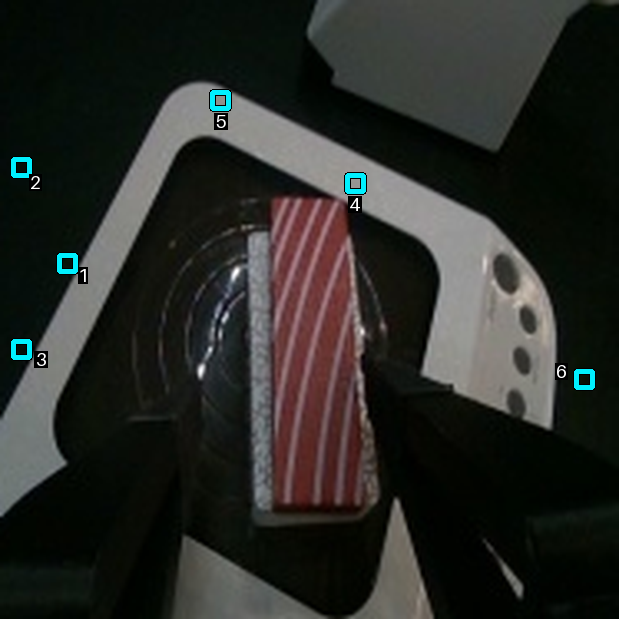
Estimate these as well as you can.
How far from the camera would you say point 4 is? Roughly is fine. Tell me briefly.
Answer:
The estimated depth of point 4 from the camera is 0.19 m.
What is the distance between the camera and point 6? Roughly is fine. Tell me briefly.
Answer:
Point 6 is at a depth of 0.19 m.
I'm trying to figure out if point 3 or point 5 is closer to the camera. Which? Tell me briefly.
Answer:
Depth-wise, of point 3 and point 5, the nearer is point 3.
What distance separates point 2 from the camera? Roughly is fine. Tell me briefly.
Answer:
The z-distance from the camera to point 2 is 0.18 m.
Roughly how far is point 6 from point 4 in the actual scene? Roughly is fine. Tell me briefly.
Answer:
Point 6 and point 4 are 0.09 m apart.
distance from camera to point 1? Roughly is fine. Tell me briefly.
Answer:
Point 1 is at a depth of 0.17 m.
